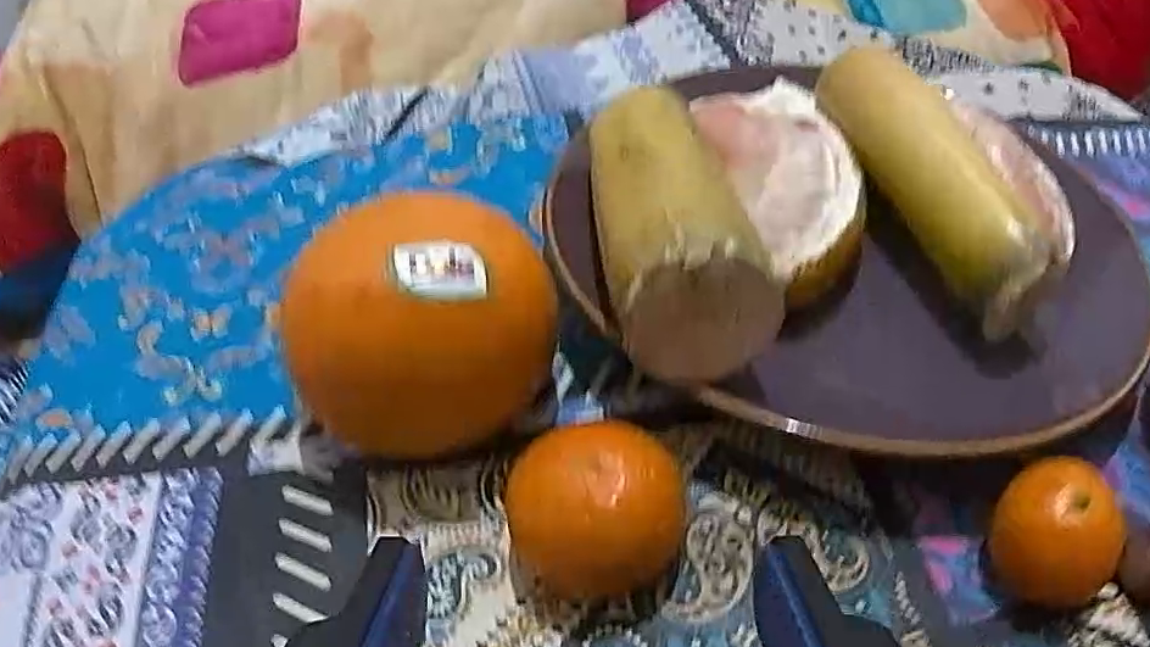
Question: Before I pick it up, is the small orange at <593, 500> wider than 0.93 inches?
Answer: yes

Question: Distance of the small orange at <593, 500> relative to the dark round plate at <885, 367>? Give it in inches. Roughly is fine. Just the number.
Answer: 4

